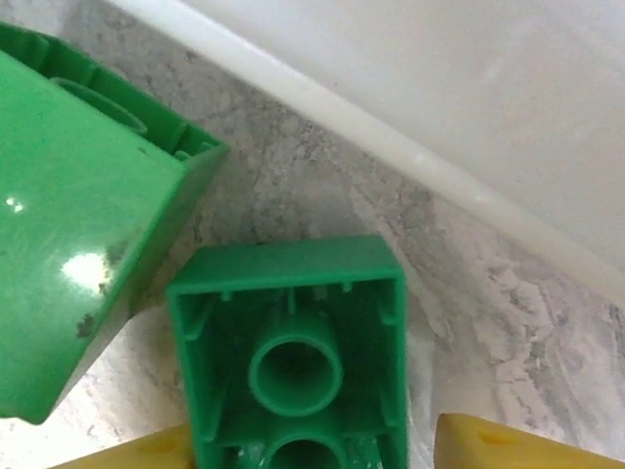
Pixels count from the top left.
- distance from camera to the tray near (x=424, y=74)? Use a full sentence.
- The distance from the camera to the tray near (x=424, y=74) is 0.045 m.
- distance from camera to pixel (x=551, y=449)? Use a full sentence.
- The distance from the camera to pixel (x=551, y=449) is 0.073 m.
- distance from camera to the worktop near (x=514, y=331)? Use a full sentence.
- The distance from the camera to the worktop near (x=514, y=331) is 0.093 m.
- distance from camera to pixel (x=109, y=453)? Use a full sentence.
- The distance from the camera to pixel (x=109, y=453) is 0.076 m.
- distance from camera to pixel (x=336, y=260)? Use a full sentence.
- The distance from the camera to pixel (x=336, y=260) is 0.072 m.
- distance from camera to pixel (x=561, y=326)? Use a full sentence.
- The distance from the camera to pixel (x=561, y=326) is 0.093 m.
